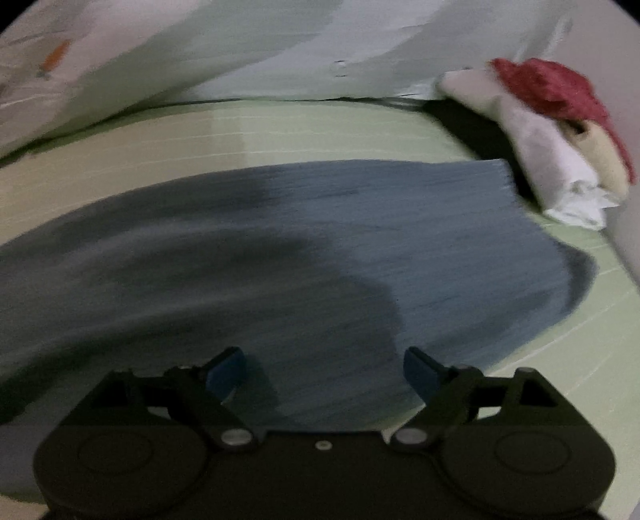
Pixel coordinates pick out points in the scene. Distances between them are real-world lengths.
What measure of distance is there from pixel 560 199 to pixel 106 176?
19.88 inches

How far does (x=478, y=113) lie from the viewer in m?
0.365

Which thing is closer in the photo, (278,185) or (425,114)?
(278,185)

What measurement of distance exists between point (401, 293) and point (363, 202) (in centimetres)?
8.9

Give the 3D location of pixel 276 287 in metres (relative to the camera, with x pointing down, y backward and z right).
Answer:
(0.006, -0.179, -0.030)

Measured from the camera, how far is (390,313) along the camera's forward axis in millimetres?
183

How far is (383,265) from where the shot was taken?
20.4cm

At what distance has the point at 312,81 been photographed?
36.7cm

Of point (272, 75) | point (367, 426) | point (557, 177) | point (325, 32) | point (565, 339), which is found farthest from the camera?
point (272, 75)

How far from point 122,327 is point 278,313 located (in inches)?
3.76

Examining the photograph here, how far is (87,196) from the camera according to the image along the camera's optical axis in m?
0.218

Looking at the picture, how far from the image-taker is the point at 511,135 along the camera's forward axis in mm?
293

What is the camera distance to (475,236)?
0.245m

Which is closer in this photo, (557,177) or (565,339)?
(565,339)

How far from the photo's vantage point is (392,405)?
15.0cm

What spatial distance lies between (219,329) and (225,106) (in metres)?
0.342

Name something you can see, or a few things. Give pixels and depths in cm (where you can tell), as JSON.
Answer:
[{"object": "pale green striped sheet", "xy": [320, 132], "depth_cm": 33.6}, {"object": "plain wall", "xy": [616, 80]}]

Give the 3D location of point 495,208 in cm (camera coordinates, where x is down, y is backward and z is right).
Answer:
(-7.5, -27.9, 18.4)
